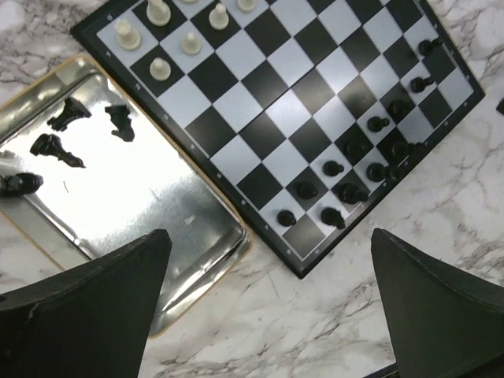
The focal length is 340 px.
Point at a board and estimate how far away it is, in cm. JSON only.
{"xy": [264, 104], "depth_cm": 30.2}
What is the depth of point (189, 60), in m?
0.282
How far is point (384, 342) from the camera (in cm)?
37.5
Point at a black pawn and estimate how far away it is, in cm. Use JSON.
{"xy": [420, 83], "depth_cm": 33.6}
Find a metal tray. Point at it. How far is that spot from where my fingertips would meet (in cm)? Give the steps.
Where the fingertips would meet: at (269, 236), depth ≈ 14.9 cm
Metal tray: at (139, 190), depth ≈ 29.3 cm
Forward = object depth − fingertip depth = 29.3 − 14.9 = 14.4 cm
Right of the fingertips ≈ -11.8 cm
Down from the fingertips ≈ -2.1 cm
Distance = √(forward² + right² + down²) = √(14.4² + (-11.8)² + (-2.1)²) = 18.7 cm
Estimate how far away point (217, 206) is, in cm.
31.1
